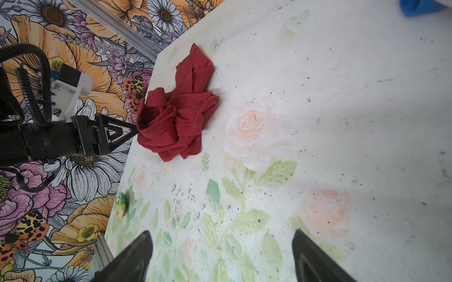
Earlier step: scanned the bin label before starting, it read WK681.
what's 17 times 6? 17 times 6 is 102.
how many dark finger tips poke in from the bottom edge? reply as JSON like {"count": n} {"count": 2}
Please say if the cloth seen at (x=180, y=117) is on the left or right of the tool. left
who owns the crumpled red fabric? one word Unknown
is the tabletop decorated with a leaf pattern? Yes, it has faded green leaves printed on it.
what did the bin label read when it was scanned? The bin label read WK681.
